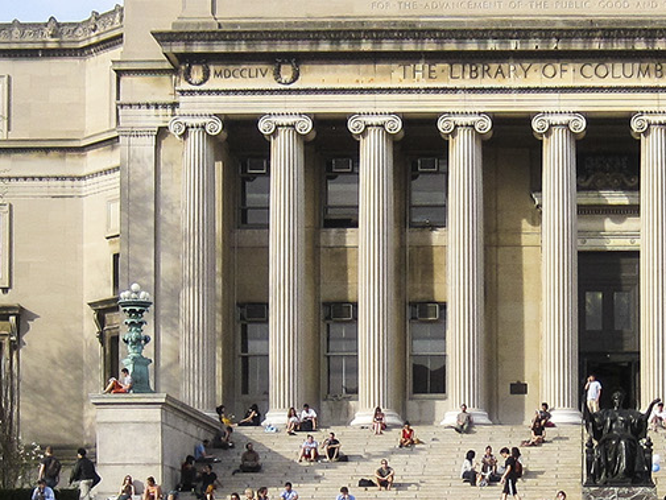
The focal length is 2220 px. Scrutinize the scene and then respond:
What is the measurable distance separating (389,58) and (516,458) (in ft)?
44.9

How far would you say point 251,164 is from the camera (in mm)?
59129

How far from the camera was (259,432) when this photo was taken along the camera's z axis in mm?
53309

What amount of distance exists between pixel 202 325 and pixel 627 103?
12.1 metres

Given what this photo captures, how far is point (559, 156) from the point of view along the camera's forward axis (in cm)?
5523

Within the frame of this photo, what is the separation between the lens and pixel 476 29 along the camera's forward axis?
54845 mm

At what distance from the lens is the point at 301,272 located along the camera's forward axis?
184 feet

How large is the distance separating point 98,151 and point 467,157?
44.6 ft

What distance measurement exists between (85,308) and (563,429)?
55.2 feet

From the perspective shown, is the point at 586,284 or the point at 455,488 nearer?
the point at 455,488

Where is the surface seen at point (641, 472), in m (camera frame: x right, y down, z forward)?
(6.05, 4.38, 43.23)

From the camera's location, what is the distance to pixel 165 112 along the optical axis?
192 feet

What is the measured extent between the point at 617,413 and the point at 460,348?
11.1m

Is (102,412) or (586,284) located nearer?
(102,412)

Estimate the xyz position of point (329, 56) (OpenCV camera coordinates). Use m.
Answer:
(-0.09, -4.87, 55.89)

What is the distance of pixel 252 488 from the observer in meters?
47.7

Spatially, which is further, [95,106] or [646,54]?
[95,106]

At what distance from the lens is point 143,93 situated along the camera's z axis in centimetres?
5867

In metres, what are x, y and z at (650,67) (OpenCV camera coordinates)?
(7.95, -4.56, 55.14)

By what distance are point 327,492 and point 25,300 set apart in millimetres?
19217

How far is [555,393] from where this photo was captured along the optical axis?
54475 millimetres
